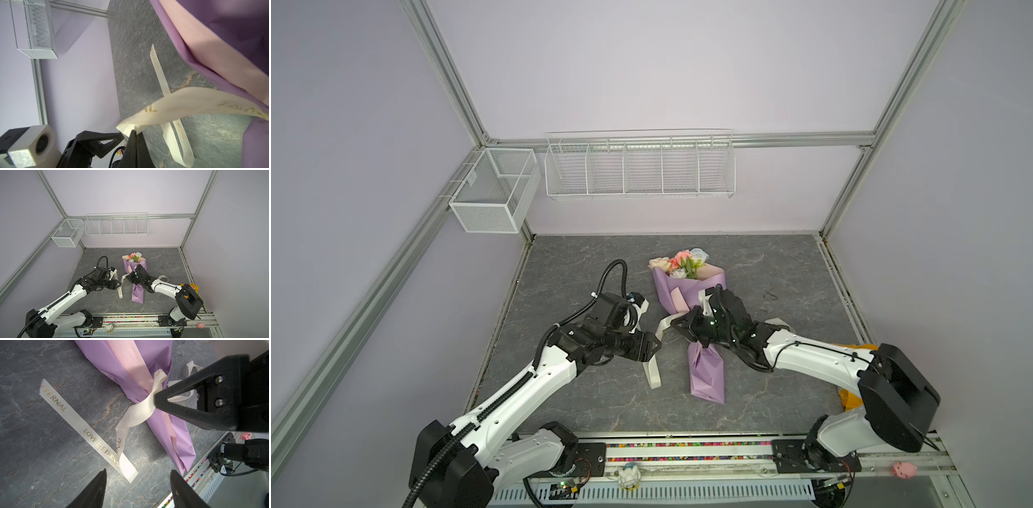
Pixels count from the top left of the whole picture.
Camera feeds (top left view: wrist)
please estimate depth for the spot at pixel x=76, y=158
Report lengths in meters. 0.156 meters
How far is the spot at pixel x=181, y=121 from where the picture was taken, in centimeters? 21.5 centimeters
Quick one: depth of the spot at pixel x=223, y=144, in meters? 0.150 meters
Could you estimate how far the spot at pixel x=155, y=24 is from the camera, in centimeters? 24.7 centimeters
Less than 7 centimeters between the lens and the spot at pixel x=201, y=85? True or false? False
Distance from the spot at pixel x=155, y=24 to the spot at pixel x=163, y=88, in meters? 0.158 meters
